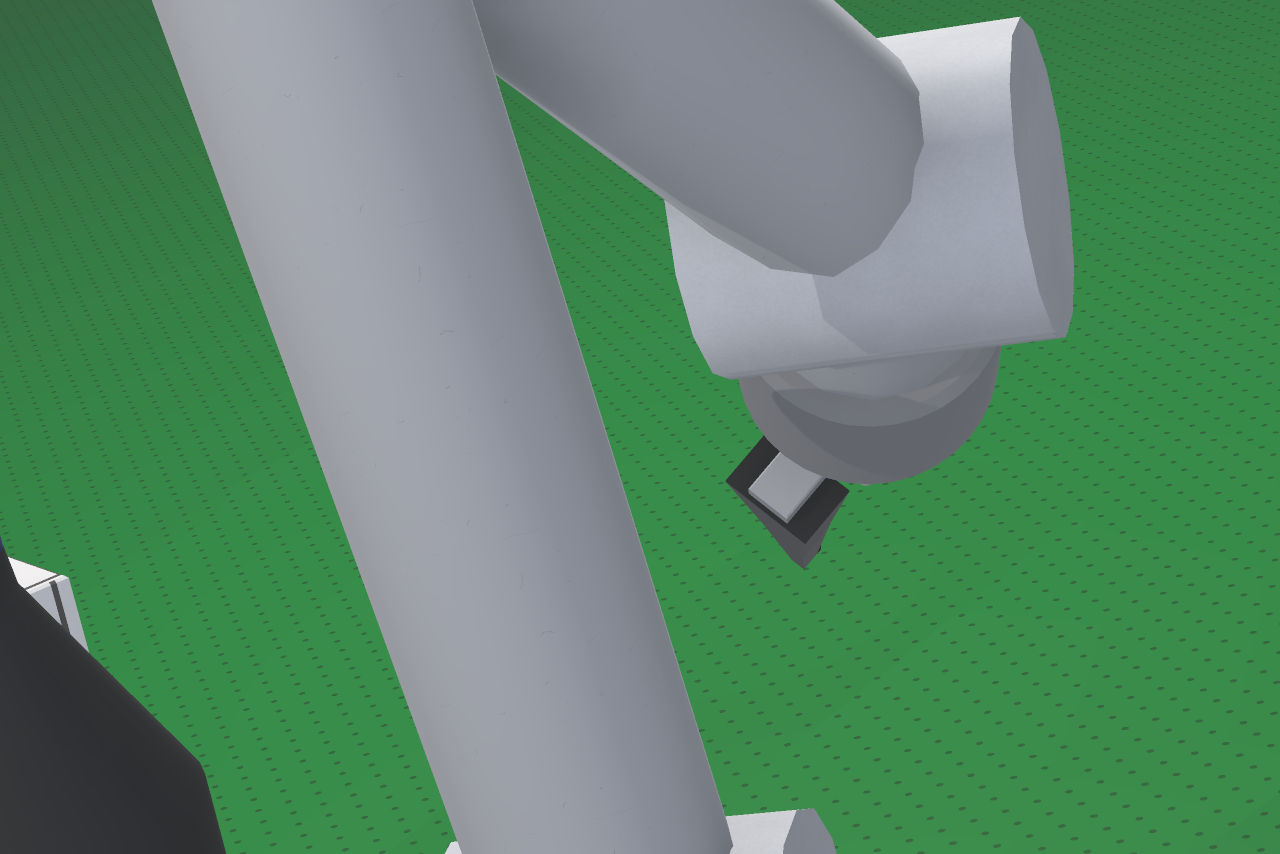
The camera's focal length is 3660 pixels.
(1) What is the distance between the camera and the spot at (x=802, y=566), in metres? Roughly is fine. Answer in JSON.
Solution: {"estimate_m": 1.1}
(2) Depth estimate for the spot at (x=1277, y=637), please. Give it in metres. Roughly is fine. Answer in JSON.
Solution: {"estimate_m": 1.3}
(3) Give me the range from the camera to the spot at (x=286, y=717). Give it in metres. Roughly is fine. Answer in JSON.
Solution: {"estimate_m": 1.5}
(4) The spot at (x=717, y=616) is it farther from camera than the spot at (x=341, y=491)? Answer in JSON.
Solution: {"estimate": true}
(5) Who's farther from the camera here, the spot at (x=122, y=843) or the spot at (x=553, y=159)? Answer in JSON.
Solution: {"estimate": "spot at (x=553, y=159)"}
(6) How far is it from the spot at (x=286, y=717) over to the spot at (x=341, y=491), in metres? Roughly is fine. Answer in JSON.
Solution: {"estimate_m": 0.7}
